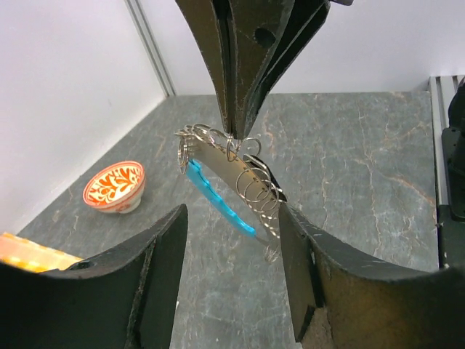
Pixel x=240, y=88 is twenty-nine centimetres above the table.
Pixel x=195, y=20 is thirty-two centimetres above the table.
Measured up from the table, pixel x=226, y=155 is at twenty-four centimetres.
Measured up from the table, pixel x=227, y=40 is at thirty-one centimetres.
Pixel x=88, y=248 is zero centimetres above the table.
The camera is thirty-four centimetres above the table.
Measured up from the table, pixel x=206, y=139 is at twenty-four centimetres.
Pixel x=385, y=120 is zero centimetres above the table.
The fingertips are twenty-three centimetres off the table.
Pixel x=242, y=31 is thirty-two centimetres above the table.
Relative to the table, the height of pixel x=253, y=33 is thirty-one centimetres.
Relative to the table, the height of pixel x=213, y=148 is twenty-four centimetres.
